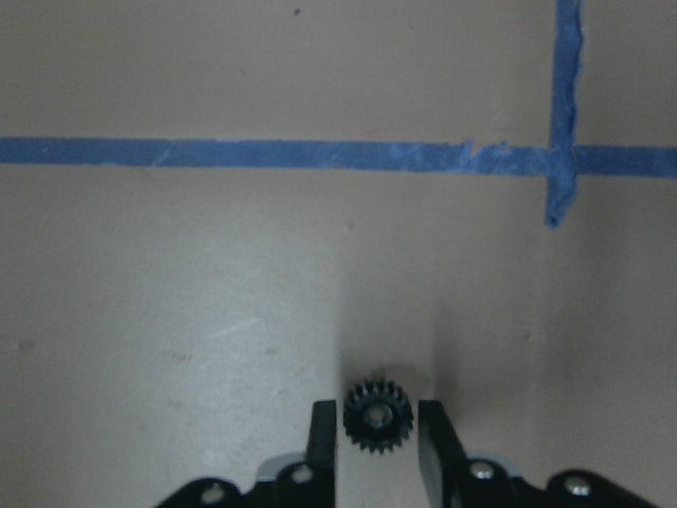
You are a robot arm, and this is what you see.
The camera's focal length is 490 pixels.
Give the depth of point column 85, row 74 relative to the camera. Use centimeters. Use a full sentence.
The camera sees point column 85, row 74 at a depth of 18.4 centimeters.
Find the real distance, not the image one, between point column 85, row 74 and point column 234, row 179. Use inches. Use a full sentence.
The direct distance between point column 85, row 74 and point column 234, row 179 works out to 2.8 inches.
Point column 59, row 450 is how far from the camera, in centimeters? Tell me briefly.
The depth of point column 59, row 450 is 18.4 centimeters.
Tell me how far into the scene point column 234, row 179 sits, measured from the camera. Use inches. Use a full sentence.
Seen from the camera, point column 234, row 179 lies at a depth of 7.0 inches.
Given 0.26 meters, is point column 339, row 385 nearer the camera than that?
Yes.
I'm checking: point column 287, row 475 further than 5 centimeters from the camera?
Yes.
